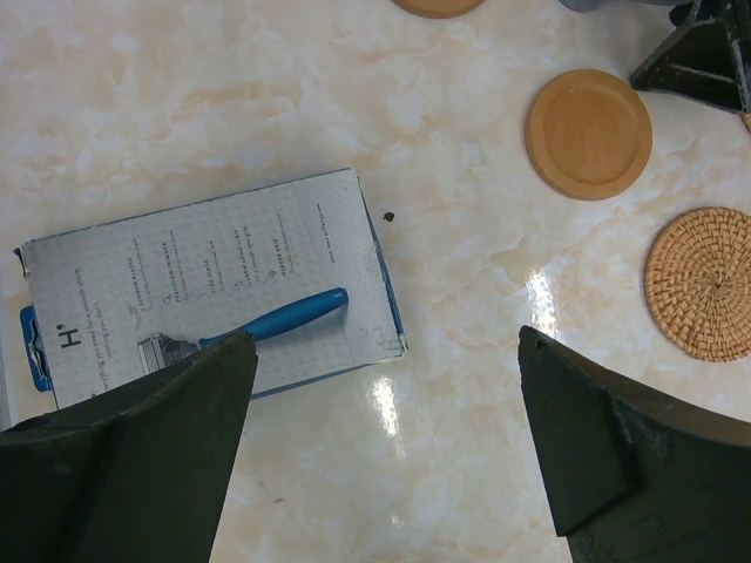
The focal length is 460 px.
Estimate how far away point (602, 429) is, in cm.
8.9
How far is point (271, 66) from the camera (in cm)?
29.6
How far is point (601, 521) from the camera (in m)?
0.09
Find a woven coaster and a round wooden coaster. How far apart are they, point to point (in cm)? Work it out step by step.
Woven coaster: at (697, 284), depth ≈ 31.5 cm
Round wooden coaster: at (588, 135), depth ≈ 31.0 cm
Difference in the image plane ≈ 12.8 cm
Depth difference = 31.5 - 31.0 = 0.5 cm
Total distance = sqrt(difference in the image plane^2 + depth difference^2) = sqrt(12.8^2 + 0.5^2) = 12.8 cm
